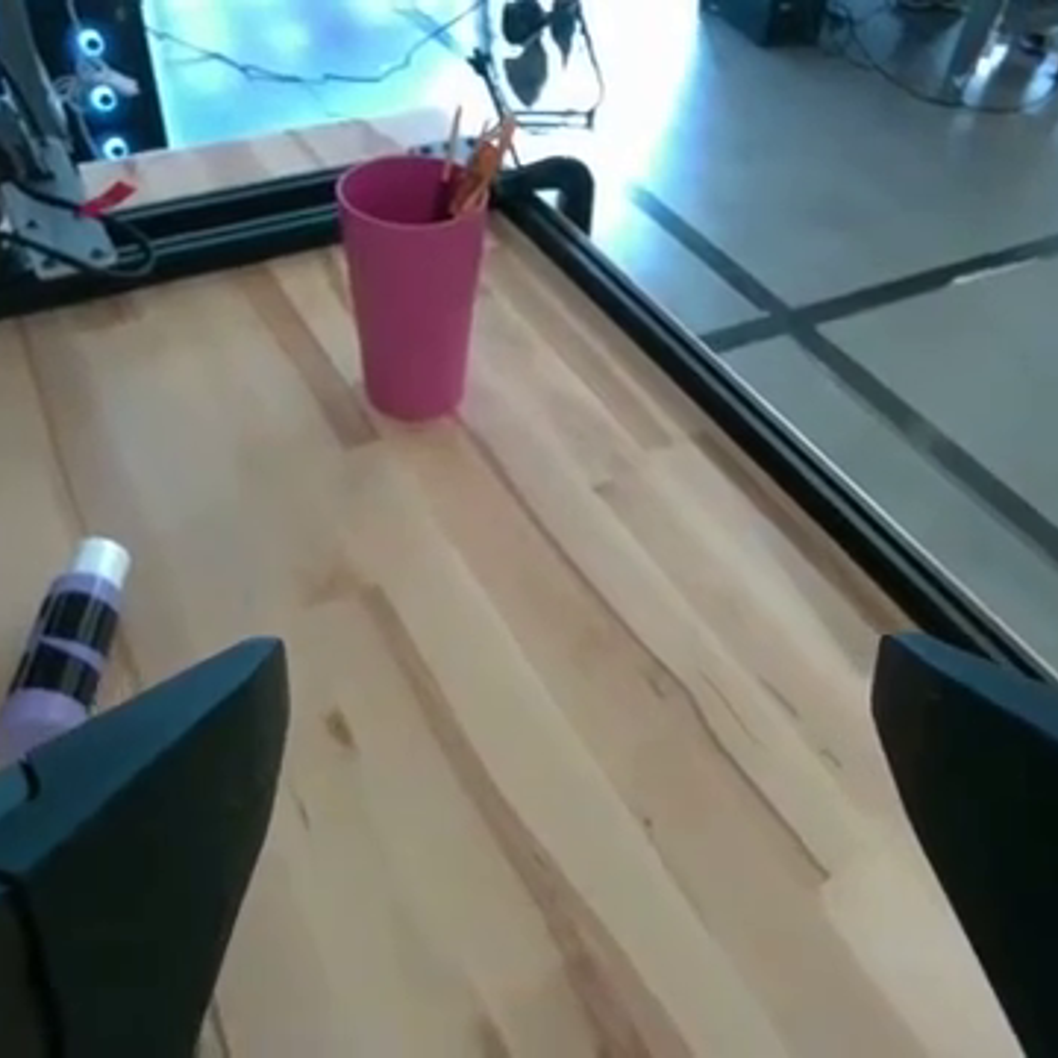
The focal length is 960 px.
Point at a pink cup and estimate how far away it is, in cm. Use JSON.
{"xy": [412, 248], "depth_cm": 46.8}
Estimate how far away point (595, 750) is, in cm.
41.6
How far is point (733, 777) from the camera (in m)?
0.411
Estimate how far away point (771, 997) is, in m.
0.349
